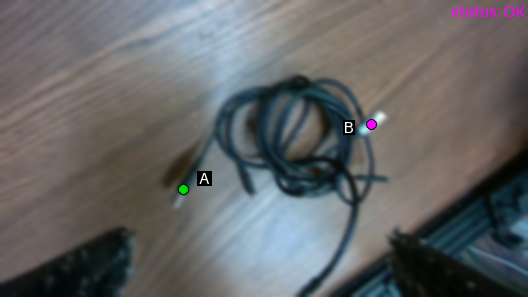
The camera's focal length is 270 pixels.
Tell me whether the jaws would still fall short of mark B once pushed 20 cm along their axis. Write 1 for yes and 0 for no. 0
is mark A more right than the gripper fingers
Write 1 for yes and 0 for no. 0
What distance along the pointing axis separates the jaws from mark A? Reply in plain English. Mark A is 12.9 cm ahead.
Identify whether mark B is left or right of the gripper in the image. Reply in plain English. Mark B? right.
